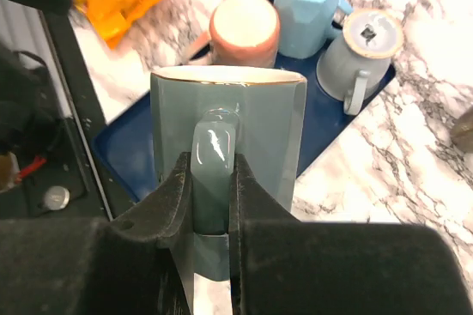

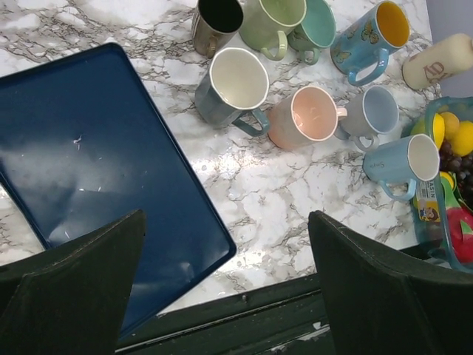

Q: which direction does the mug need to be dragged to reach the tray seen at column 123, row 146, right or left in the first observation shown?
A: Left.
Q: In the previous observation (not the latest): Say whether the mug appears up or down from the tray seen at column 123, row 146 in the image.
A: Up.
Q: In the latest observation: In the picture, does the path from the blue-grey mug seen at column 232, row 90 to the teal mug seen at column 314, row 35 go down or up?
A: Up.
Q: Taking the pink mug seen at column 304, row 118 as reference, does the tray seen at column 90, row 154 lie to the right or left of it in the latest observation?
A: Left.
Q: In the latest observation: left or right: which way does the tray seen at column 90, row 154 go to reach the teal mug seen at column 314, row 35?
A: Right.
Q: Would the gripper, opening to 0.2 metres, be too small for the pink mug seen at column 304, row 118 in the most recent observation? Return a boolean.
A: False
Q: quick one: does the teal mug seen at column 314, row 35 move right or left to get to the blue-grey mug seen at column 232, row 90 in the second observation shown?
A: Left.
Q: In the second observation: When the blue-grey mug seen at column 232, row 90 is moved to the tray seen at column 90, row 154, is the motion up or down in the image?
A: Down.
